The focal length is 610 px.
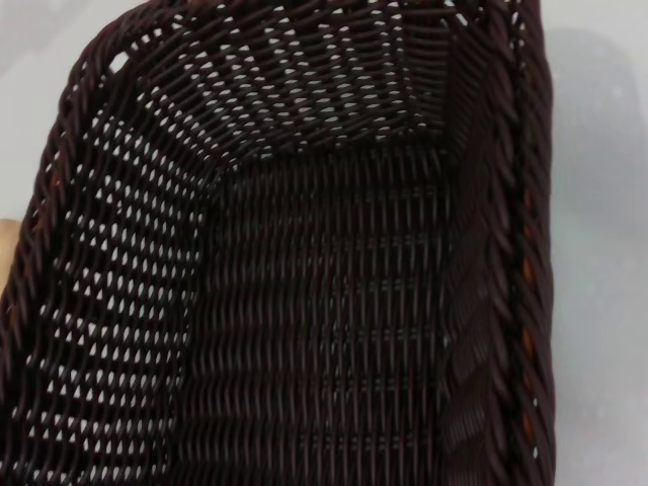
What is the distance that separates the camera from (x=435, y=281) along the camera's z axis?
11.30 inches

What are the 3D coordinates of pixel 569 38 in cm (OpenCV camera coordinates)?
(11.8, -10.1, 30.5)

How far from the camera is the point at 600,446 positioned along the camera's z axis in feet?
0.805

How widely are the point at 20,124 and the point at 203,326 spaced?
23.5 cm

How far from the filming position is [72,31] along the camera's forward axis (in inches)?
18.09

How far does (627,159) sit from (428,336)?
11.9 cm

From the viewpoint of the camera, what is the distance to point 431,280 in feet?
0.944

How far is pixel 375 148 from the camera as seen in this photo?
0.325m

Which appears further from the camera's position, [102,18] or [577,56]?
[102,18]

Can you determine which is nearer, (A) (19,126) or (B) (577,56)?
(B) (577,56)

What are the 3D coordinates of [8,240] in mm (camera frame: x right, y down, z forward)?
(-184, -2, 354)

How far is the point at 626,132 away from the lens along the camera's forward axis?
0.920 feet

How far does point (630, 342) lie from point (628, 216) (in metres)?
0.055

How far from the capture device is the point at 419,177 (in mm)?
309

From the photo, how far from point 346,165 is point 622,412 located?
0.570 feet

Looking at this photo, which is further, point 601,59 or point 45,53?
point 45,53

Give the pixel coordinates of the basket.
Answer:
(123, 253)

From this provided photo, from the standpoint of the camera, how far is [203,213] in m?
0.346
